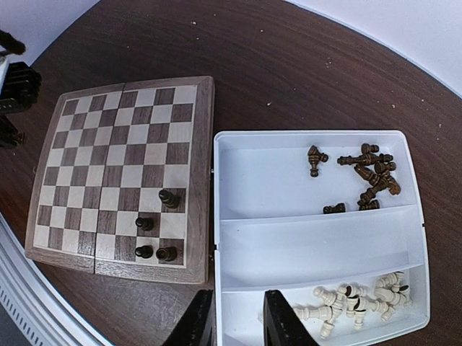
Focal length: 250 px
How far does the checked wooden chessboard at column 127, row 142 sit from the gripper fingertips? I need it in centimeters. The Euclidean distance from the gripper fingertips to the checked wooden chessboard at column 127, row 142 is 28.3 cm.
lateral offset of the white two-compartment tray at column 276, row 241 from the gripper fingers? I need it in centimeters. Relative to the jaws, the side-to-side position of the white two-compartment tray at column 276, row 241 is 4.9 cm right.
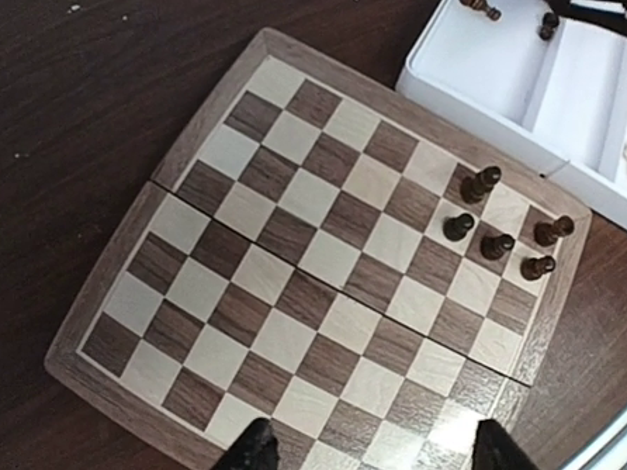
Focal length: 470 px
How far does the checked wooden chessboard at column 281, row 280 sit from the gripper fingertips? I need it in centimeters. The Euclidean distance from the gripper fingertips to the checked wooden chessboard at column 281, row 280 is 19.7 cm.
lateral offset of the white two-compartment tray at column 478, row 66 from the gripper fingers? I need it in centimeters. Relative to the jaws, the side-to-side position of the white two-compartment tray at column 478, row 66 is 8.6 cm right.
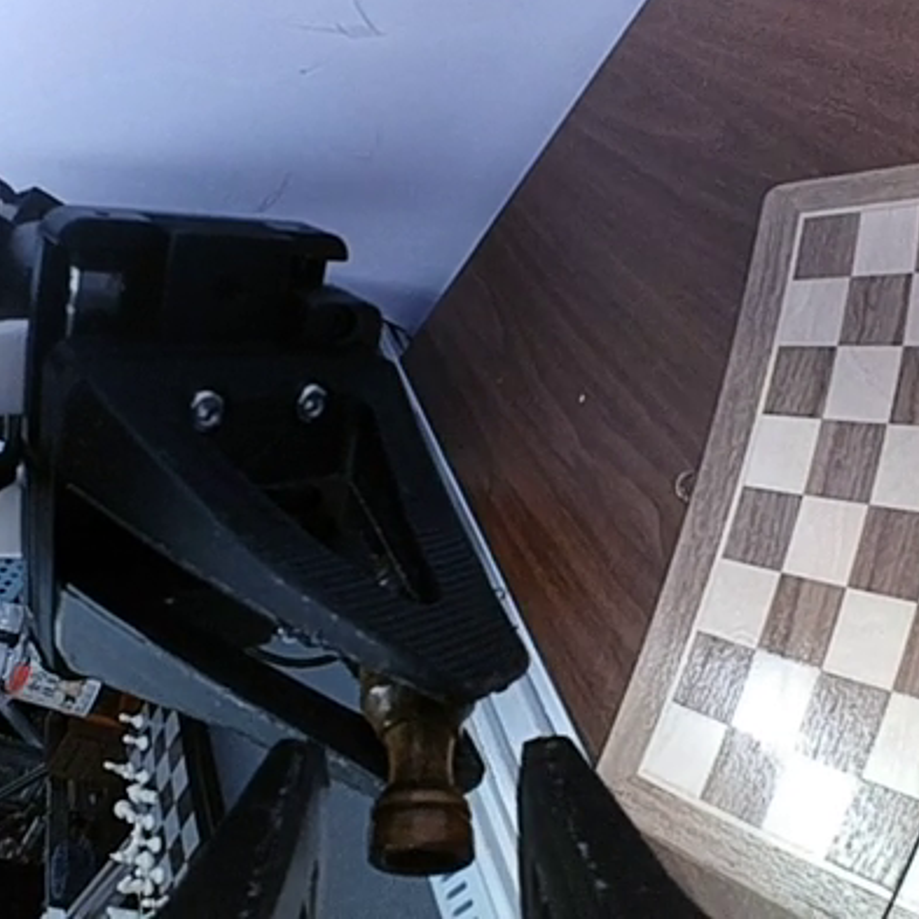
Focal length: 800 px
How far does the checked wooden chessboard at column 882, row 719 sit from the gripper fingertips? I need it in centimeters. The Euclidean distance from the gripper fingertips to the checked wooden chessboard at column 882, row 719 is 20.4 cm.
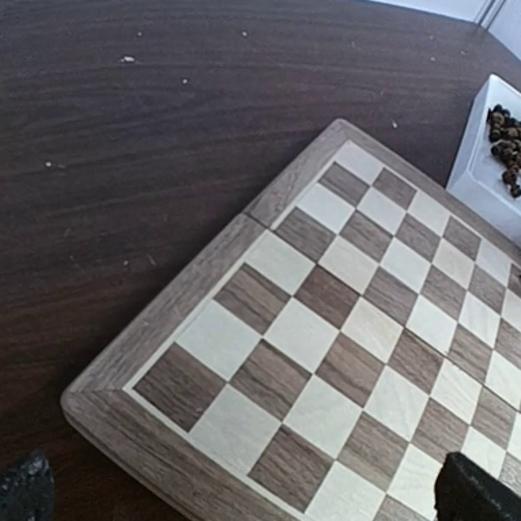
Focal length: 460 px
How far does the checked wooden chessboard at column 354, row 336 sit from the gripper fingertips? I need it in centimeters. The Euclidean distance from the gripper fingertips to the checked wooden chessboard at column 354, row 336 is 14.9 cm.
